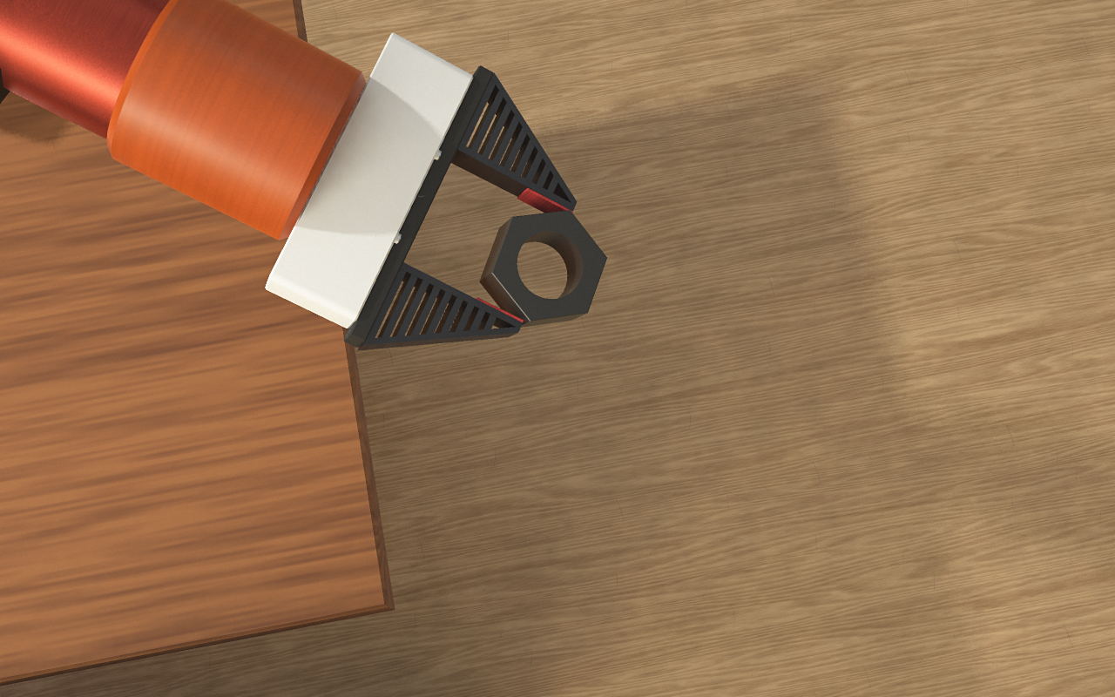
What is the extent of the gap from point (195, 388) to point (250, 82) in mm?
354

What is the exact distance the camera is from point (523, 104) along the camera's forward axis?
1507 mm

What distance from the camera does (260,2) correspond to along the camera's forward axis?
2.591 ft

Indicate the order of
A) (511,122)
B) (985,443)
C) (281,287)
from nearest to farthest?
(281,287) → (511,122) → (985,443)

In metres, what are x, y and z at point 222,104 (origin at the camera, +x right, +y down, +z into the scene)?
(-0.109, -0.079, 0.406)

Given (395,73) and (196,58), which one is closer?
(196,58)

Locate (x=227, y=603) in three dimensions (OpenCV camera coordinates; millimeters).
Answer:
(-183, 141, 695)

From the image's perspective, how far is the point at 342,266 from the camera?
43.0 centimetres

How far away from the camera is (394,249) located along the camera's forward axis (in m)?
0.44

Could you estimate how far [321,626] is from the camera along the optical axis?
53.21 inches

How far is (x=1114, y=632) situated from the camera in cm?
134.6

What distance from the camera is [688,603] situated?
4.448 ft

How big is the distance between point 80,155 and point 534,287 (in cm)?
73.5

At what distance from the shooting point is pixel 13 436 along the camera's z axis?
72.0 cm

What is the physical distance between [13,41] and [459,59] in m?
1.15

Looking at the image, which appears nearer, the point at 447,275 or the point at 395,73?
the point at 395,73

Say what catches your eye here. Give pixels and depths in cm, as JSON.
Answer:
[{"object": "nut", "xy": [573, 253], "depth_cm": 46.4}]

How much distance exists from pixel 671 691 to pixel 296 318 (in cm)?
75.9
